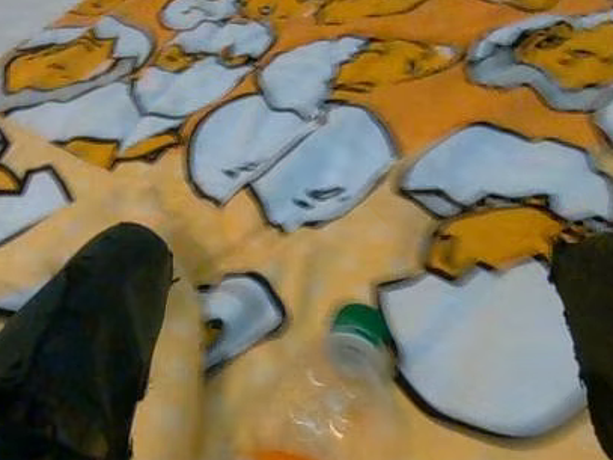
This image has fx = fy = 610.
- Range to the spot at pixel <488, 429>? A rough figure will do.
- 25 centimetres
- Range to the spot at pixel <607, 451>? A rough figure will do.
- 9 centimetres
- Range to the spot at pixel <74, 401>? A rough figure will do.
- 7 centimetres
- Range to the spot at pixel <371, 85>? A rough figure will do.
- 49 centimetres
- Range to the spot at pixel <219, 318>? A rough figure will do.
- 31 centimetres
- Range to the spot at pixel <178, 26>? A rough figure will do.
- 64 centimetres
